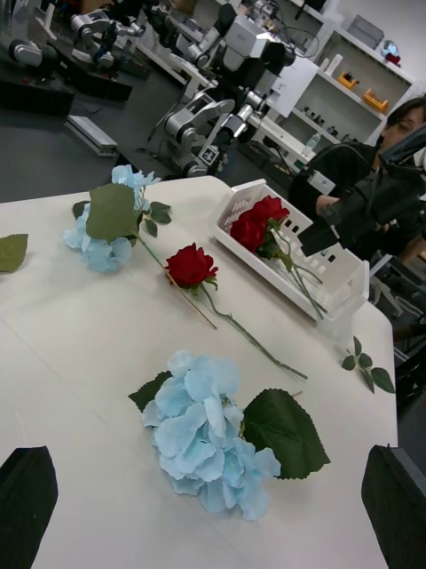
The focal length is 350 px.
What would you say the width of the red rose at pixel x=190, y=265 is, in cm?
Around 7.4 cm, I'd say.
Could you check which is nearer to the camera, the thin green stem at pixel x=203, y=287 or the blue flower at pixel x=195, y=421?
Going with the blue flower.
